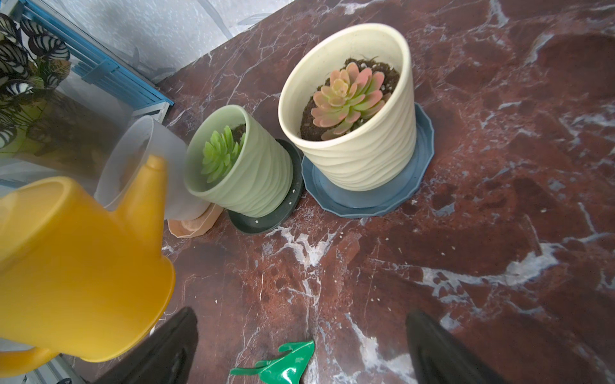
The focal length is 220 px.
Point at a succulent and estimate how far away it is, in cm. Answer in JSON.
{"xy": [221, 151], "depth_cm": 23.3}
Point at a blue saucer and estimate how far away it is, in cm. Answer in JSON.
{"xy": [376, 202], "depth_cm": 21.7}
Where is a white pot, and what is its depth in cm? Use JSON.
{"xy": [362, 159], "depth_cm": 16.3}
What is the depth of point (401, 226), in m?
0.20
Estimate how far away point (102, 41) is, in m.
0.62
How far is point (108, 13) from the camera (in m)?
0.55
